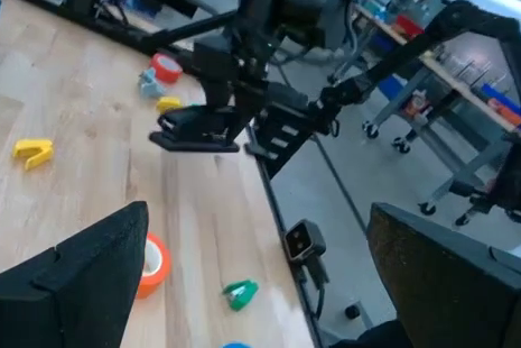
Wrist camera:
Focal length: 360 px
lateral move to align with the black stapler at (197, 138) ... Left by 39 mm
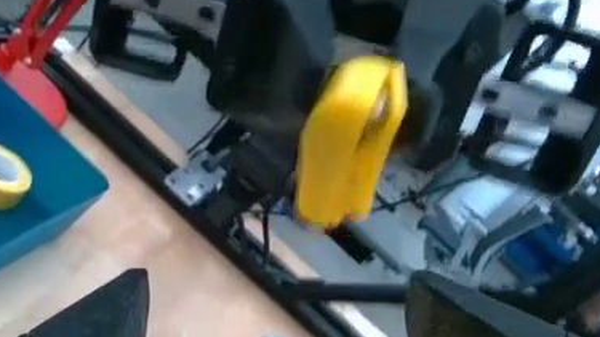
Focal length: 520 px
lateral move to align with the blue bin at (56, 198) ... Left by 178 mm
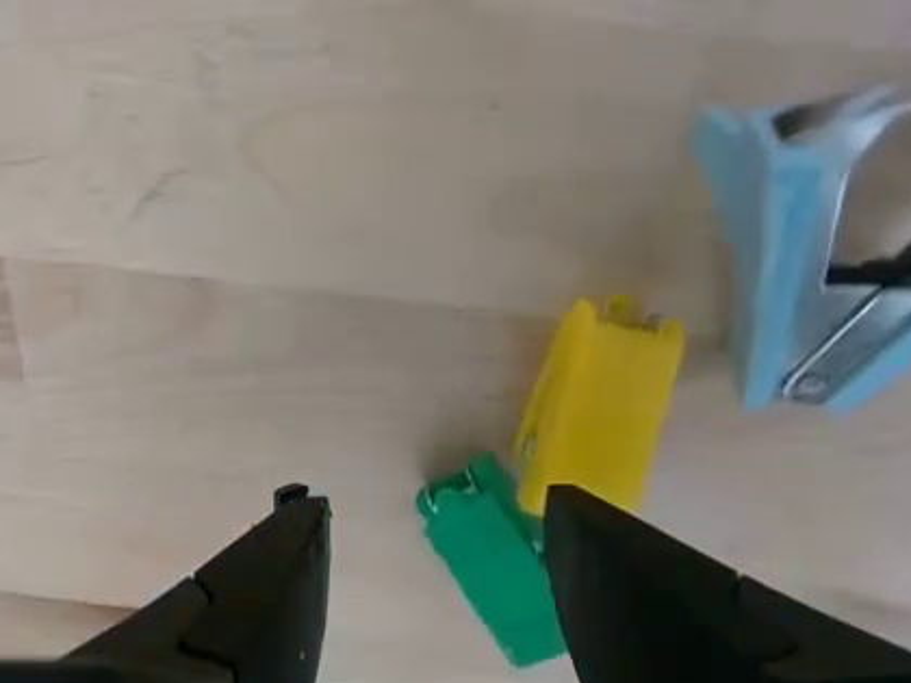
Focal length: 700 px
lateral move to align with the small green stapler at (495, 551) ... Right by 13 mm
